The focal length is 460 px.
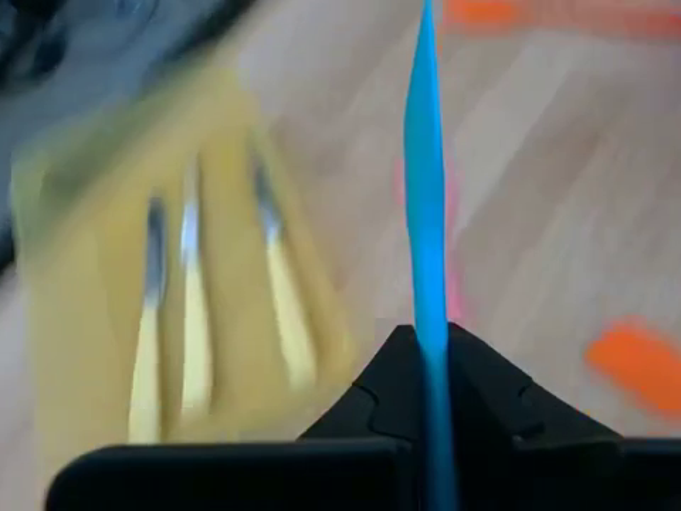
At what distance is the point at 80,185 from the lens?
40.7 centimetres

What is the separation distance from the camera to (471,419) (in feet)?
0.238

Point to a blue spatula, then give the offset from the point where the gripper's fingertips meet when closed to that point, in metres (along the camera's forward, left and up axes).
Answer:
(424, 171), offset (0.003, -0.002, 0.041)

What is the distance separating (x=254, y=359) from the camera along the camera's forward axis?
1.068ft

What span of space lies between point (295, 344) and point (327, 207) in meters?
0.106

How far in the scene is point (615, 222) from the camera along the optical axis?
0.957 feet

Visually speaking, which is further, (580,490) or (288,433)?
(288,433)

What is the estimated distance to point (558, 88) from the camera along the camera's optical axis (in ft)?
1.115

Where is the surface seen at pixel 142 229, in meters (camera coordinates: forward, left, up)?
(0.394, 0.163, 0.022)

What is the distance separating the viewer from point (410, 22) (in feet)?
1.320

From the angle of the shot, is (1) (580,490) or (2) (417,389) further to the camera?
(2) (417,389)

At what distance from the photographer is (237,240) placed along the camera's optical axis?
366mm

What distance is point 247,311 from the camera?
34.1cm

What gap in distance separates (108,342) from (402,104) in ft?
0.966

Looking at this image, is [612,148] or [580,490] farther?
[612,148]

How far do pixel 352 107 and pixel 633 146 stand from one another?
0.708ft

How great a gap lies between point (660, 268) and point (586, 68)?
0.167 metres

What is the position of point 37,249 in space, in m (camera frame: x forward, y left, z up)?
(0.404, 0.253, 0.005)
